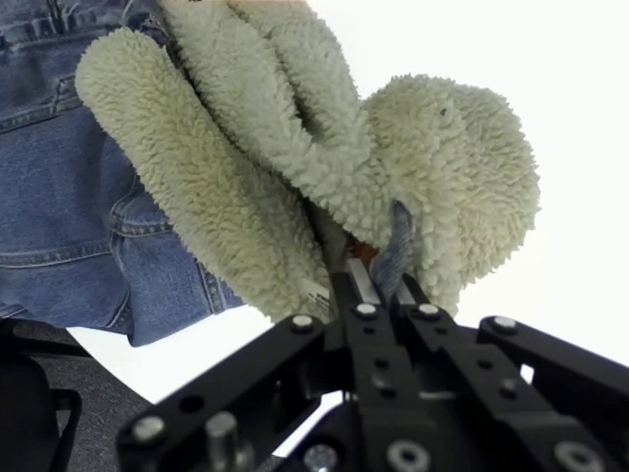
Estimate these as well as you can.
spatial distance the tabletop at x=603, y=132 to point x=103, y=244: 0.639 metres
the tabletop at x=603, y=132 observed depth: 0.626 metres
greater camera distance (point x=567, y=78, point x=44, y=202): point x=567, y=78
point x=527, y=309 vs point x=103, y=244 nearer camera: point x=103, y=244
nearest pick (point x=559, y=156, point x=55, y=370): point x=559, y=156
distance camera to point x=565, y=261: 0.692 metres
